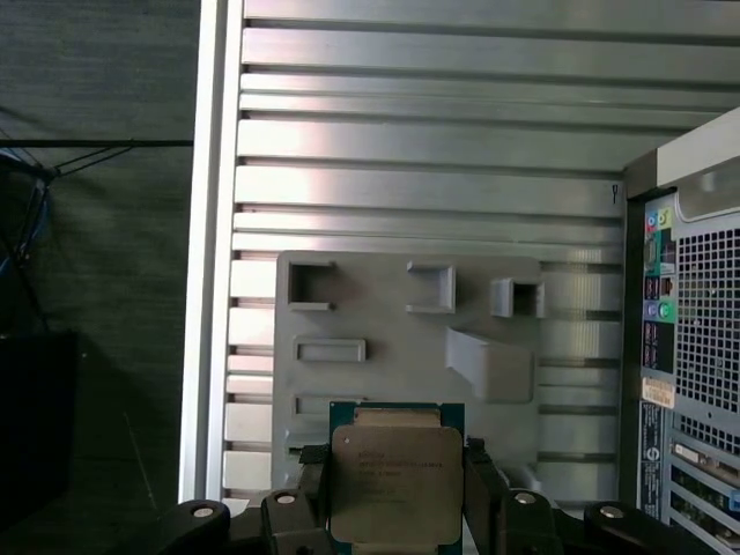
> Could you check if the slatted metal counter at (405, 149) is closer to the camera than 51 cm?
Yes
> Could you check if the grey tray at (380, 347) is closer to the camera than 90 cm?
Yes
> Could you check if the square cpu at (398, 473) is closer to the camera than 7 cm?
No
> Could you check if pixel (387, 127) is closer to the camera than 70 cm?
Yes
